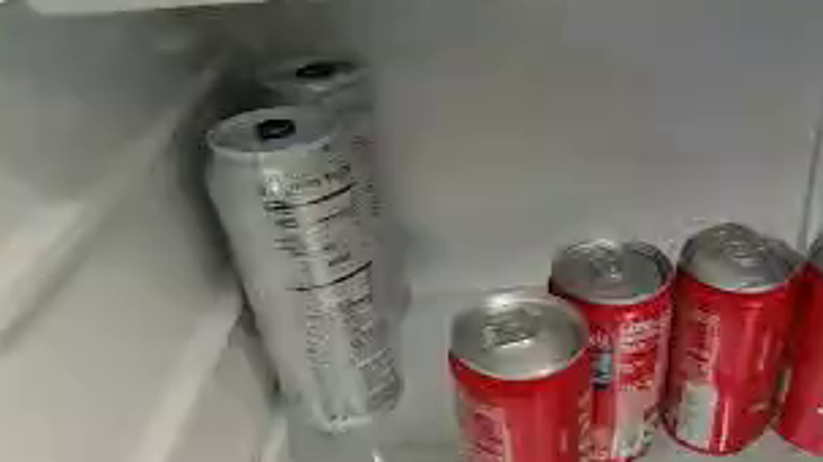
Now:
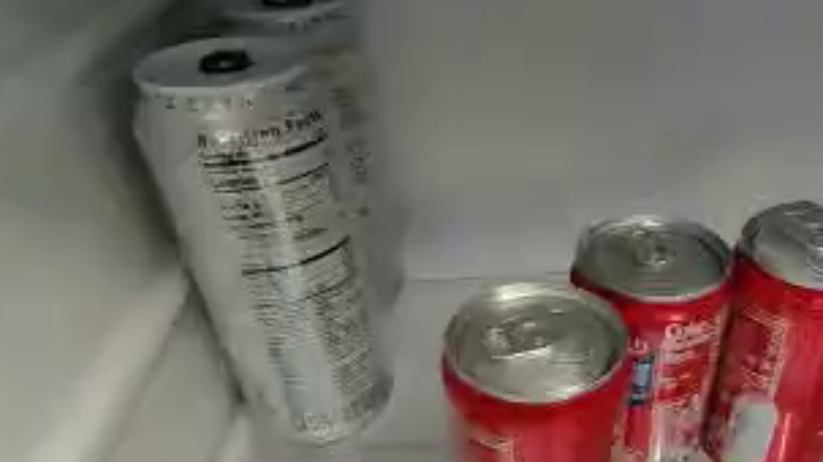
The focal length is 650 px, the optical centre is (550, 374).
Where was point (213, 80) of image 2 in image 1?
[268, 143]
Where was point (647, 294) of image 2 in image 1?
[606, 299]
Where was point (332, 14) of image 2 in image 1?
[354, 83]
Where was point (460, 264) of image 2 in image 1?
[456, 280]
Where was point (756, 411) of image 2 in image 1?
[700, 392]
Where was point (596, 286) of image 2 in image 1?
[566, 294]
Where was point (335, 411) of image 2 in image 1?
[360, 403]
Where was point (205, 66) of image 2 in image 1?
[261, 132]
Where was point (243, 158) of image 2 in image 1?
[291, 203]
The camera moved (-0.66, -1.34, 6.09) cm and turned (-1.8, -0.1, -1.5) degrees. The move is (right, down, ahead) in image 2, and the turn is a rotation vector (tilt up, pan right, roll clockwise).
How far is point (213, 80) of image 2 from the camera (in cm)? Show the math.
Match in image 1: (268, 143)
Lens distortion: small
With the camera's turn undone = (268, 143) rotated by (1.8, 0.1, 1.5) degrees = (272, 113)
Disparity in x = 272 - 213 = 59 px
Pixels from centre = 272 - 550 = -278 px
Depth = (focal length * move right - pixels from centre * move ahead) / disparity = (650 * (-0.66) - (-278) * 6.09) / 59 = (-429 - (-1693.02)) / 59 = 1264.02 / 59 = 21.4 cm
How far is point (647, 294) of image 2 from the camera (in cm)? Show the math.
Match in image 1: (606, 299)
Lens distortion: small
With the camera's turn undone = (606, 299) rotated by (1.8, 0.1, 1.5) degrees = (610, 280)
Disparity in x = 610 - 647 = -37 px
Pixels from centre = 610 - 550 = 60 px
Depth = (focal length * move right - pixels from centre * move ahead) / disparity = (650 * (-0.66) - 60 * 6.09) / (-37) = (-429 - 365.4) / (-37) = -794.4 / (-37) = 21.5 cm
